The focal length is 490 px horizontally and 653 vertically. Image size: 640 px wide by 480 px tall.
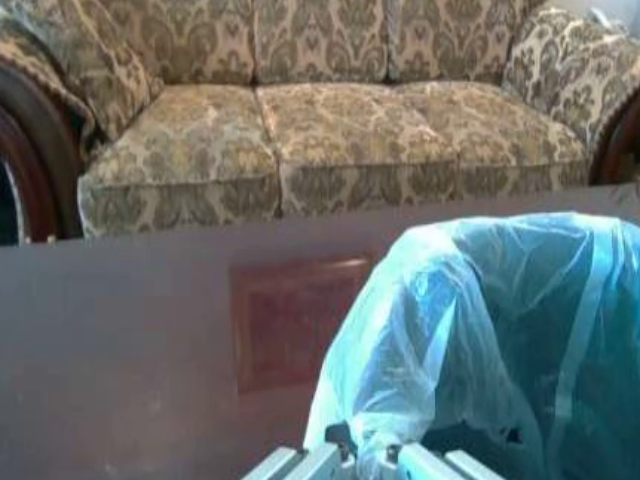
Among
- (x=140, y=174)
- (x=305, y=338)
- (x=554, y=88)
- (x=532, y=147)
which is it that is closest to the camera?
(x=305, y=338)

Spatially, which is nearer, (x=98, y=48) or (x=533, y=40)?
(x=98, y=48)

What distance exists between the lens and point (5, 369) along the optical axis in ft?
2.20

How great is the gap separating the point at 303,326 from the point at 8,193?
997 millimetres

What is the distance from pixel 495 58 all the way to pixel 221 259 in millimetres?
1542

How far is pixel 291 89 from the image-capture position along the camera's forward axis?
5.778 feet

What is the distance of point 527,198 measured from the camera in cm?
116.3

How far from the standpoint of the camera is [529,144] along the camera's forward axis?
5.109 feet

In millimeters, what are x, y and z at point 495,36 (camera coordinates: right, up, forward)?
(721, 627, 1985)

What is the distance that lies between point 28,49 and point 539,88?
1.69 metres

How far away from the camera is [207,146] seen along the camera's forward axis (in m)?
1.36

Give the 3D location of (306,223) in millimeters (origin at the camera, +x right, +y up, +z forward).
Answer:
(-28, 26, 1034)

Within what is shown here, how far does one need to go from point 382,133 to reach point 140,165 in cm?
69.5

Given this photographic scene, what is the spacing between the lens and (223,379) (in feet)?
2.21

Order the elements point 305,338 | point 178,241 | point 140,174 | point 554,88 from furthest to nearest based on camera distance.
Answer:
point 554,88, point 140,174, point 178,241, point 305,338

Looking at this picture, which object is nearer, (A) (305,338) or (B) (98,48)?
(A) (305,338)

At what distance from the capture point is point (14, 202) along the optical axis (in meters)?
1.33

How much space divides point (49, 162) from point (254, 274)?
70.8cm

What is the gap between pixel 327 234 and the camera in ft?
3.29

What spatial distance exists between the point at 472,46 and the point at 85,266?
1.63 m

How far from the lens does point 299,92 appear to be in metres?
1.74

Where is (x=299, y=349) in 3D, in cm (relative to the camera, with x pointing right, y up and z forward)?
(-3.1, -12.4, 72.6)

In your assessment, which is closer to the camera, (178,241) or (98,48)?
(178,241)
